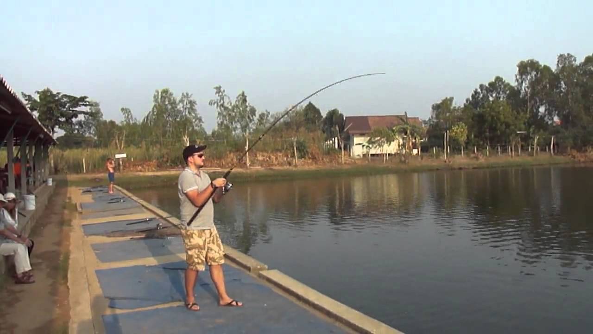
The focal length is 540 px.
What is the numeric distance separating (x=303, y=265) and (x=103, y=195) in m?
12.1

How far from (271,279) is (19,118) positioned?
5.85 meters

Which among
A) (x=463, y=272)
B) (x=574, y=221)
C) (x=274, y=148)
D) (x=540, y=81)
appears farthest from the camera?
(x=540, y=81)

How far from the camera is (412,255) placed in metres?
10.1

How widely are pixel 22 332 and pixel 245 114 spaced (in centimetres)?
3761

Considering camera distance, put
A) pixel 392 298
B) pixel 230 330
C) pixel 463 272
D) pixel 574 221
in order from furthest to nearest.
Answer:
1. pixel 574 221
2. pixel 463 272
3. pixel 392 298
4. pixel 230 330

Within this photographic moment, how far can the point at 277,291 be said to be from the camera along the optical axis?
5785mm

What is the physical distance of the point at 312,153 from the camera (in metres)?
40.5

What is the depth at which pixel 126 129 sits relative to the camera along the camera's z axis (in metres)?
40.7

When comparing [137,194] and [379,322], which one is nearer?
[379,322]

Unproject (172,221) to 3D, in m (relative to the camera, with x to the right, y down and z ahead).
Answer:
(-2.61, 1.13, 11.38)

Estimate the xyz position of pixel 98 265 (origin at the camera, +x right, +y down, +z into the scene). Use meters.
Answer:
(-2.70, 1.34, 7.41)

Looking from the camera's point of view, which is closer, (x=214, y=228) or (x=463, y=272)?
(x=214, y=228)

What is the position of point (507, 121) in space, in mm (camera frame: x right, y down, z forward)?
(17802, -3858, 45844)

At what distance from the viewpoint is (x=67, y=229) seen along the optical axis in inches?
423

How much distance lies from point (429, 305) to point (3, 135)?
35.1 feet

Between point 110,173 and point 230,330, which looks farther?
point 110,173

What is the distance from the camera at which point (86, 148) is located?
3694 centimetres

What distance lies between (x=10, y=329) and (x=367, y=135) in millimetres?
46183

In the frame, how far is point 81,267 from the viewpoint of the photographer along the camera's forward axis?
7211 mm

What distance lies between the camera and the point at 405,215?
51.3ft

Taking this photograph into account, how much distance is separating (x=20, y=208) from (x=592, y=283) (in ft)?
34.8

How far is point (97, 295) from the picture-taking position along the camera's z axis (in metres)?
5.82
